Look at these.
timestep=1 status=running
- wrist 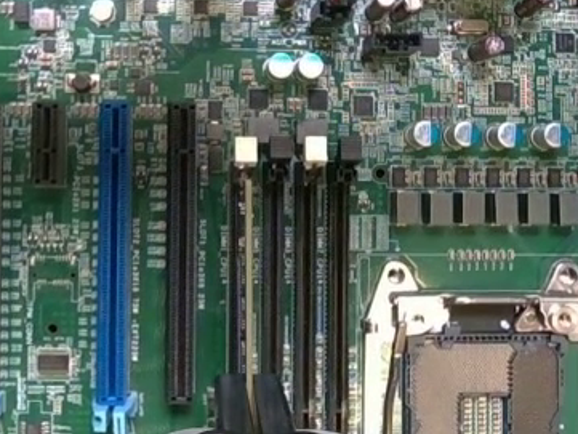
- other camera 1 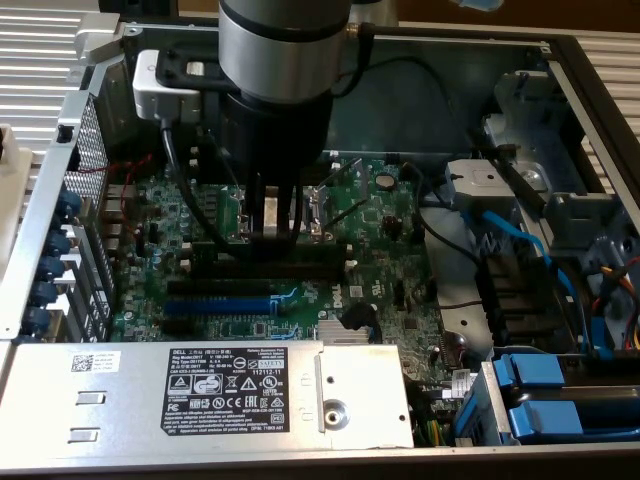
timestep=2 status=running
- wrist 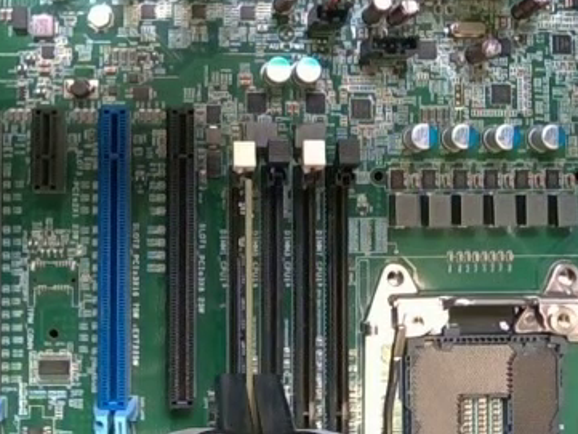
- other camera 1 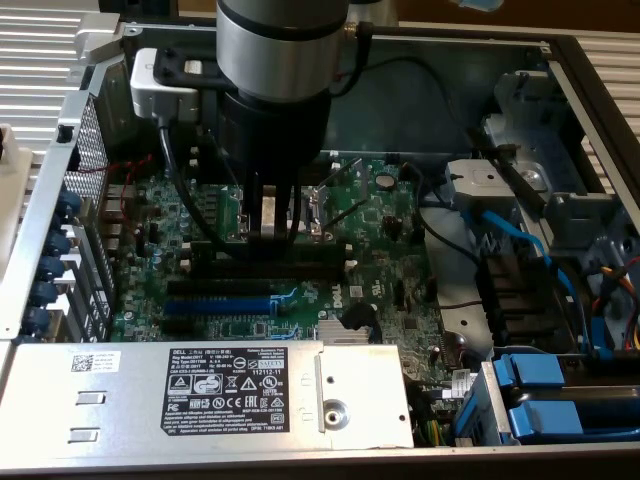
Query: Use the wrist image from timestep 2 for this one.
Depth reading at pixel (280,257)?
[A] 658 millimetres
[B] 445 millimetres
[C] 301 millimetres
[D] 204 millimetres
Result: D
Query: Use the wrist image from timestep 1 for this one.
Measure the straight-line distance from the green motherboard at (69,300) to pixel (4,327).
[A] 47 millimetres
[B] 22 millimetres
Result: B
